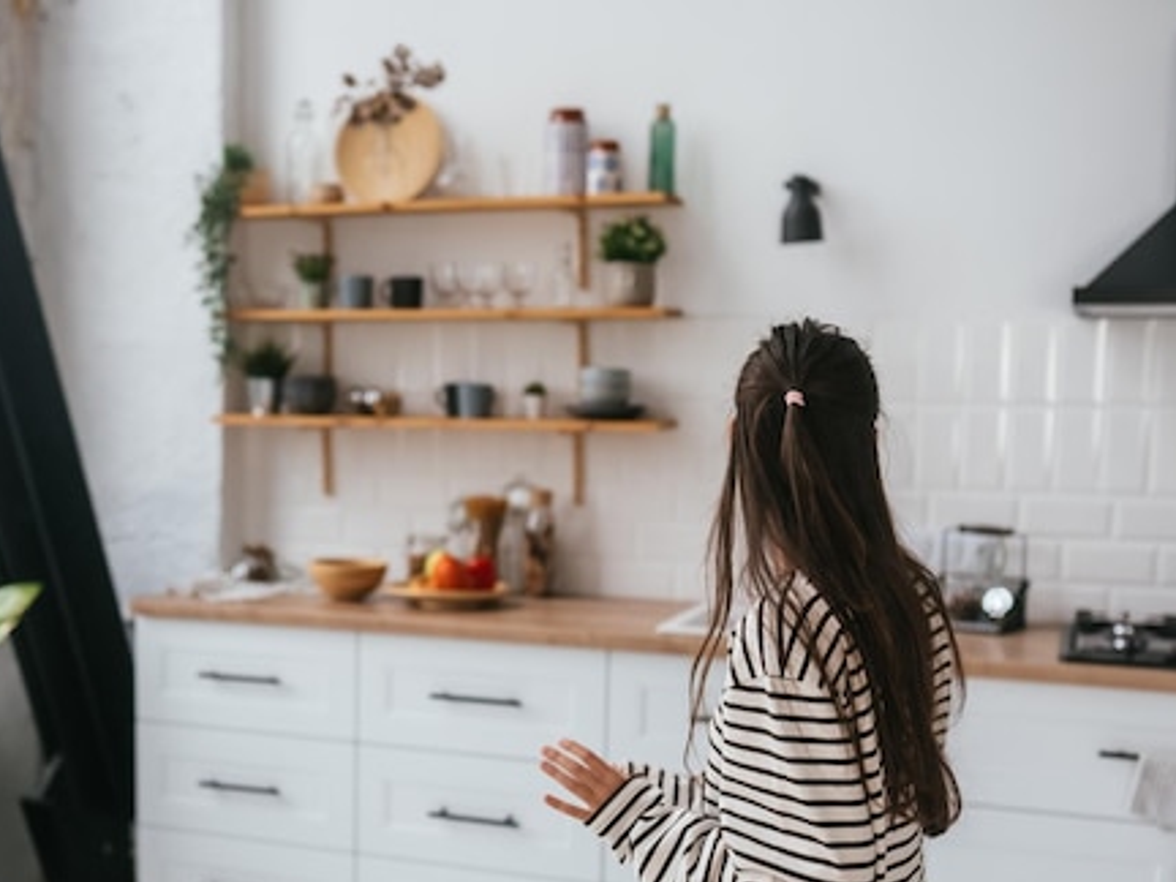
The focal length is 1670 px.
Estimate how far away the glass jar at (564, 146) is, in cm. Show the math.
Edges: (567, 107), (567, 196)
True span ≈ 22.4 cm
Span in pixels = 196 − 107 = 89 px
Distance from the camera = focal length × true span ÷ span in pixels = 1670 × 22.4 ÷ 89 = 420.3 cm
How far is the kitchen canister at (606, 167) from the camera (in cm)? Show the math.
Edges: (604, 139), (604, 193)
True span ≈ 13.7 cm
Span in pixels = 193 − 139 = 54 px
Distance from the camera = focal length × true span ÷ span in pixels = 1670 × 13.7 ÷ 54 = 423.7 cm
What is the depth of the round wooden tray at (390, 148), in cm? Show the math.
Edges: (334, 152), (445, 152)
True span ≈ 29.4 cm
Span in pixels = 445 − 334 = 111 px
Distance from the camera = focal length × true span ÷ span in pixels = 1670 × 29.4 ÷ 111 = 442.3 cm
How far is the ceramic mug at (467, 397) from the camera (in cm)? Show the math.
Edges: (440, 399), (496, 399)
True span ≈ 14.8 cm
Span in pixels = 496 − 440 = 56 px
Distance from the camera = focal length × true span ÷ span in pixels = 1670 × 14.8 ÷ 56 = 441.4 cm
